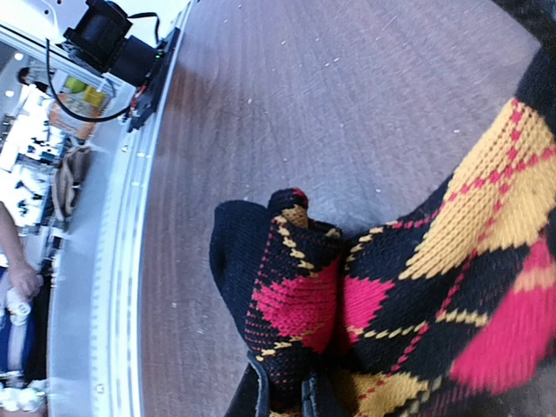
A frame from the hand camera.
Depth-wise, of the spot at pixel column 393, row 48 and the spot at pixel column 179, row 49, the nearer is the spot at pixel column 393, row 48.
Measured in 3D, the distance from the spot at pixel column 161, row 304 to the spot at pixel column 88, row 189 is four hundred two millimetres.
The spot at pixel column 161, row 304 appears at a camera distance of one hundred seventy-nine millimetres.
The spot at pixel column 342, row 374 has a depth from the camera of seventy-nine millimetres.
